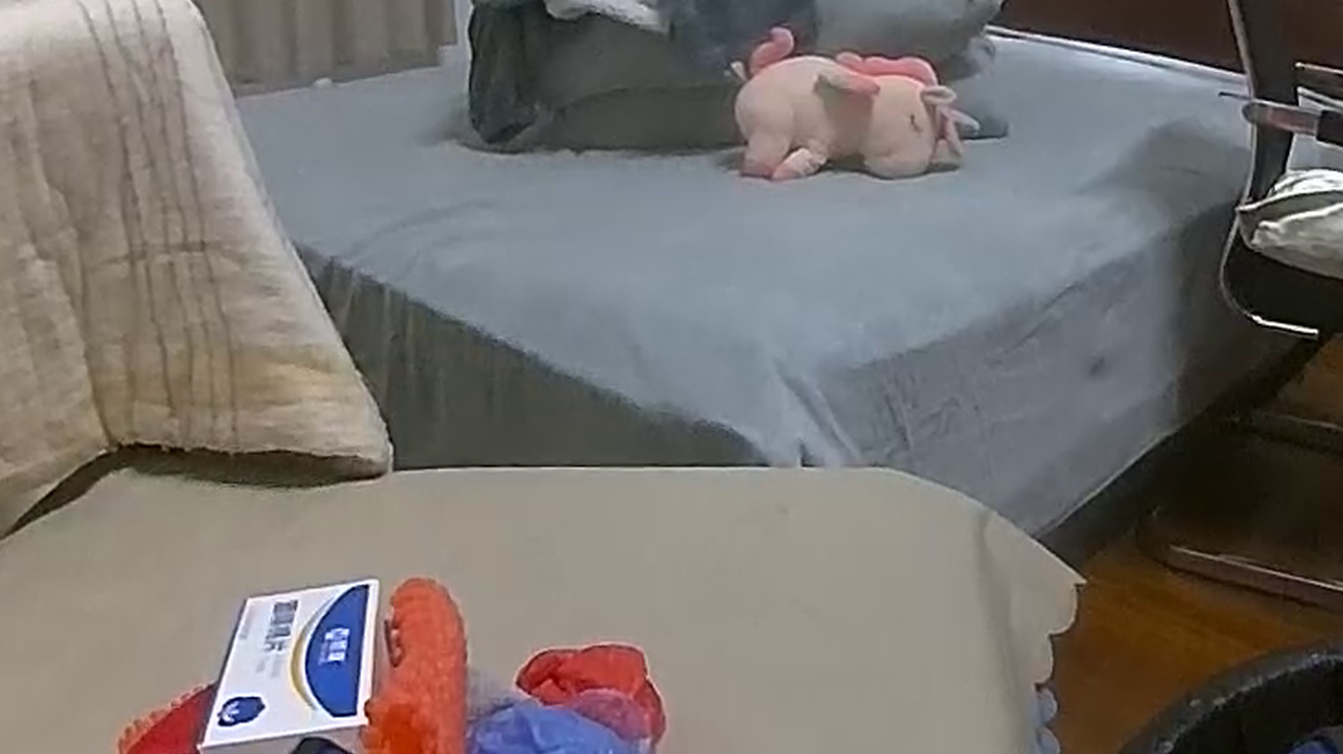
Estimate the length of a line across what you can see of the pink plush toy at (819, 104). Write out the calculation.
True span: about 29.0 cm
Edges: (732, 107), (955, 100)
Span in the image = sqrt((955 - 732)^2 + (107 - 100)^2) = 223 px
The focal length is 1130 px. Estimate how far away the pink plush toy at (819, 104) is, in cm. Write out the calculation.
Depth = focal length * true span / span in the image = 1130 * 29.0 / 223 = 147.0 cm
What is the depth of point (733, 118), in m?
1.581
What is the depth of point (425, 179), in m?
1.410
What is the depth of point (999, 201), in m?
1.341
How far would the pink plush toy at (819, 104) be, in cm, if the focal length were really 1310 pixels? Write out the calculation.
Depth = focal length * true span / span in the image = 1310 * 29.0 / 223 = 170.4 cm
